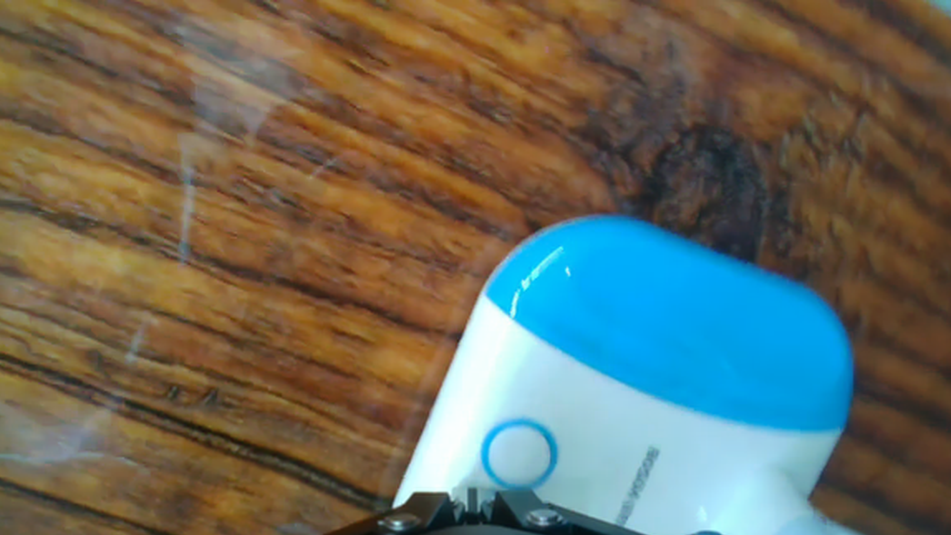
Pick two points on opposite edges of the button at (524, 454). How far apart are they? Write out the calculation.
Real size ≈ 2.5 cm
Edges: (481, 454), (555, 454)
Size in pixels = 555 - 481 = 74 px
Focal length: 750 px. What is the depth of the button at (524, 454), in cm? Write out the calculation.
Depth = focal length · real size / size in pixels = 750 · 2.5 / 74 = 25.3 cm
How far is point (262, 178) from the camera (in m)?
0.24
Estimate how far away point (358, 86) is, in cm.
23.6
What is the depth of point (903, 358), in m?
0.32
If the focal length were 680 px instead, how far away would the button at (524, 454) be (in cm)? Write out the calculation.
Depth = focal length · real size / size in pixels = 680 · 2.5 / 74 = 23.0 cm
